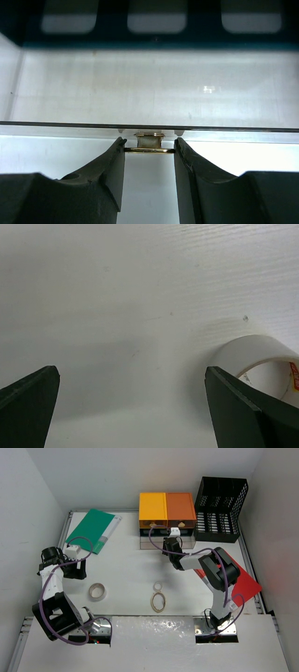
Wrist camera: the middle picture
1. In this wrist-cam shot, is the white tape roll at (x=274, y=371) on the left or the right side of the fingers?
right
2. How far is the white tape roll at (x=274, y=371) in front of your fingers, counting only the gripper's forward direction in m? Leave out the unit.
0.053
